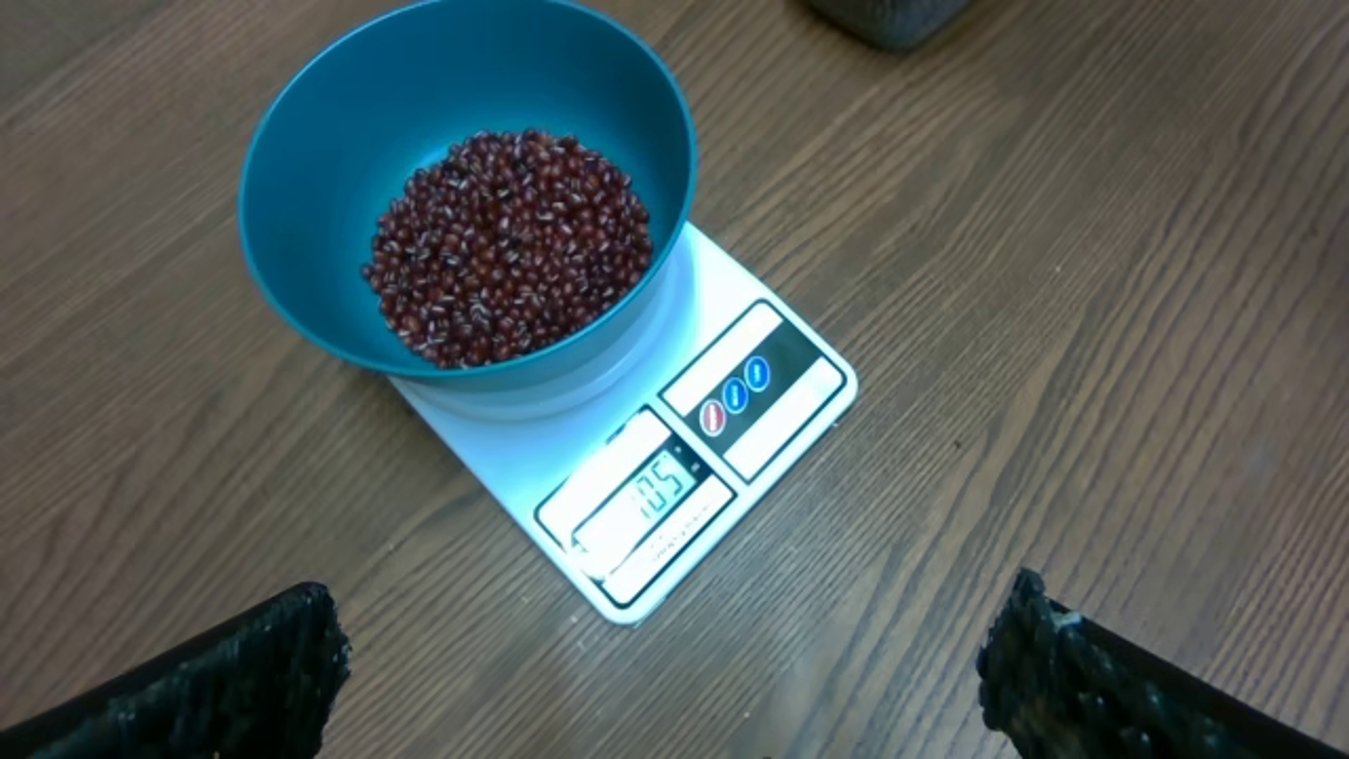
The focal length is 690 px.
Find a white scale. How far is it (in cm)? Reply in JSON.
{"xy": [629, 454], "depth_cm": 29.3}
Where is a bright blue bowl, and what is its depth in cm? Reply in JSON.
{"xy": [460, 66], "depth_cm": 29.7}
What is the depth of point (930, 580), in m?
0.289
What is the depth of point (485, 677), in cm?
28.0
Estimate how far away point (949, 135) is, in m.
0.371
